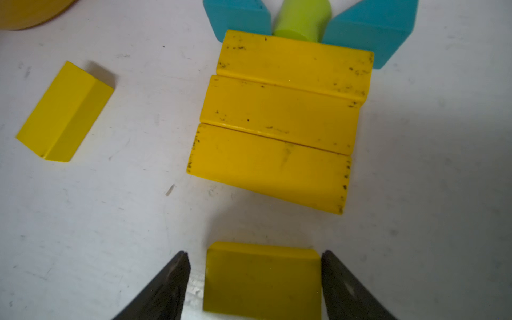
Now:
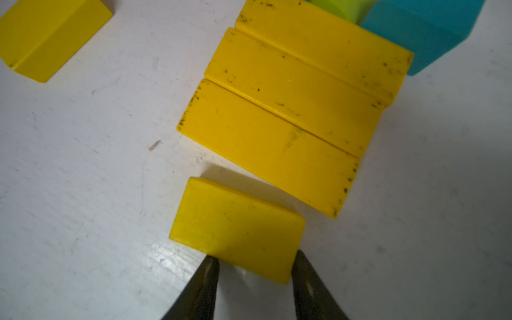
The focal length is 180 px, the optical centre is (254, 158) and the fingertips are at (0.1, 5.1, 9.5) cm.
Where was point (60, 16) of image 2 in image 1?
[74, 104]
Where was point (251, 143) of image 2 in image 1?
[252, 167]
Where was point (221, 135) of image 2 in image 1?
[225, 167]
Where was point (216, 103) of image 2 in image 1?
[215, 141]
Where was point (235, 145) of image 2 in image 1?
[239, 172]
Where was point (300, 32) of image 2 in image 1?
[272, 62]
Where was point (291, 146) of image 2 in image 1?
[287, 160]
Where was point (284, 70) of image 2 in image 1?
[266, 97]
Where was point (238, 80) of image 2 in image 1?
[229, 117]
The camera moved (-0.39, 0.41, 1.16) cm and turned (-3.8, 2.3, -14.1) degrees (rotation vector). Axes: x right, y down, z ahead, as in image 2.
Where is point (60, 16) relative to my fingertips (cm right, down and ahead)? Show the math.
In image 1: (74, 104)
Lens distortion: small, but non-square pixels can throw off triangulation
Estimated depth ≈ 10.0 cm
Right of the camera ≈ -10.8 cm
Down from the camera ≈ -7.4 cm
From the fingertips = (right, down, depth) − fingertips = (-10.8, -7.4, 10.0) − (0.1, 5.1, 9.5) = (-10.9, -12.5, 0.5) cm
Would closing now pinch that exact spot? no
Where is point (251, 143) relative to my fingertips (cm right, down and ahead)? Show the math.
In image 1: (252, 167)
Lens distortion: small, but non-square pixels can throw off triangulation
Estimated depth ≈ 9.0 cm
Right of the camera = (x − centre x) × depth ÷ focal length = (251 − 254) × 9.0 ÷ 180 = -0.1 cm
Down from the camera = (y − centre y) × depth ÷ focal length = (143 − 158) × 9.0 ÷ 180 = -0.8 cm
From the fingertips = (right, down, depth) − fingertips = (-0.1, -0.8, 9.0) − (0.1, 5.1, 9.5) = (-0.2, -5.9, -0.5) cm
Would closing now pinch that exact spot? no
